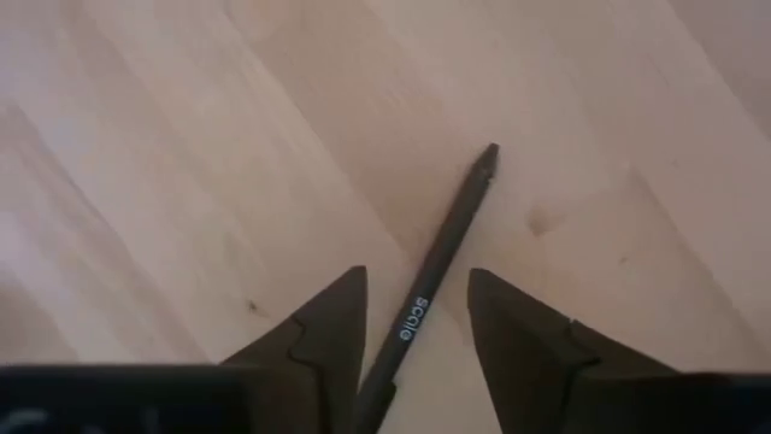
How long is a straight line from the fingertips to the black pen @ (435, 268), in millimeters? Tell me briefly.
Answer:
Measured from the fingertips, the black pen @ (435, 268) is 48 mm away.
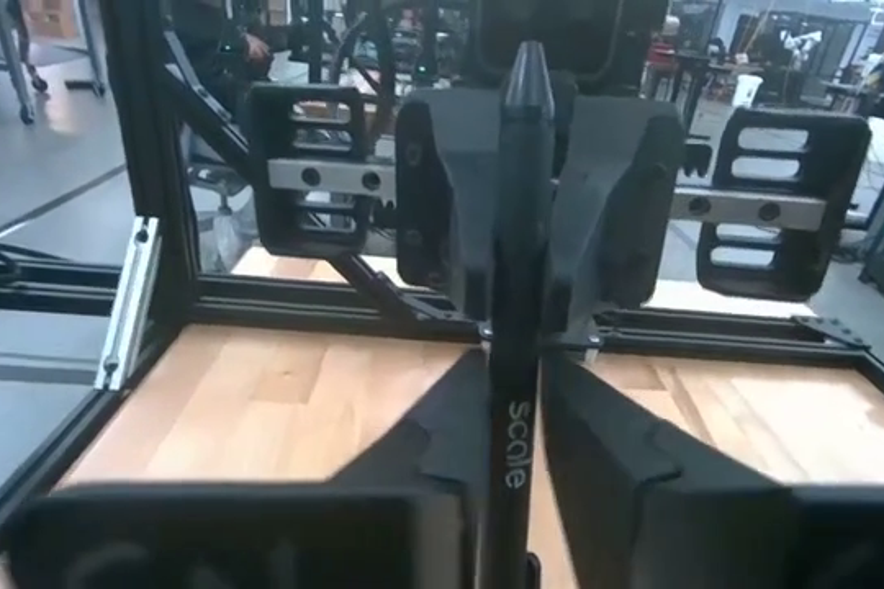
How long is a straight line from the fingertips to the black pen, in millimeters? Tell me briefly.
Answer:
Measured from the fingertips, the black pen is 24 mm away.
